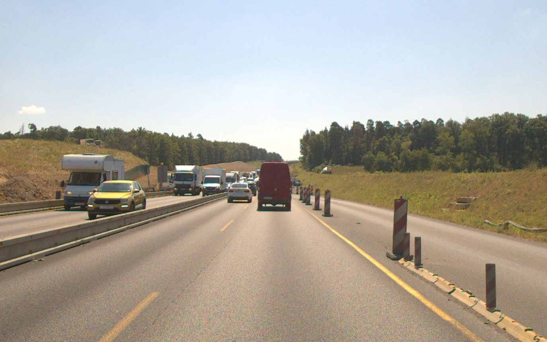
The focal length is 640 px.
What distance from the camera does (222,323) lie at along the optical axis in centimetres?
716

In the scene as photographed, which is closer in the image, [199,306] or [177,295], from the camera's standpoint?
[199,306]

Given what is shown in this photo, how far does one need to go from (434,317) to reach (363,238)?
10.9 meters

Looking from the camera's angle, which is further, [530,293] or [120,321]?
[530,293]

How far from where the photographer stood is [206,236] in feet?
61.4

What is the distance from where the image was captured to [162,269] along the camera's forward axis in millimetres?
11480

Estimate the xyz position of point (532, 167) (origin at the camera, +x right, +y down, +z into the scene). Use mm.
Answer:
(14834, -172, 36613)

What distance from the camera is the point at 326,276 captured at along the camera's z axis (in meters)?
10.8

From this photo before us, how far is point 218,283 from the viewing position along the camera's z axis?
32.6 feet

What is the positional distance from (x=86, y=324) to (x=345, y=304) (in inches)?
125

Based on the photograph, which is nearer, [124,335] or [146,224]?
[124,335]

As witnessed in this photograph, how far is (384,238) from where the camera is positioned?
18.2 meters

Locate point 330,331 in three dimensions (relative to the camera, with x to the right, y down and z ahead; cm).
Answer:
(60, 162, 681)

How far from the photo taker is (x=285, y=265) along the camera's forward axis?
1209cm

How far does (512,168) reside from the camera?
128ft

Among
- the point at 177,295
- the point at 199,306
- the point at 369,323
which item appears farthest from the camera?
the point at 177,295

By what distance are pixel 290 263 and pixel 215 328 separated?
560cm

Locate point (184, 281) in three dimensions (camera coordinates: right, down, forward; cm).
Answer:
(-142, 167, 1024)

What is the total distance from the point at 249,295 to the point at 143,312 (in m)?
1.79

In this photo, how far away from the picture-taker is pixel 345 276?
10.8 m

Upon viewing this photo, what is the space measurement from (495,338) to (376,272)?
15.7 feet

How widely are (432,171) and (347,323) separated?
174 feet

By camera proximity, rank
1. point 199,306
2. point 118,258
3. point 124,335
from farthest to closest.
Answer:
point 118,258
point 199,306
point 124,335
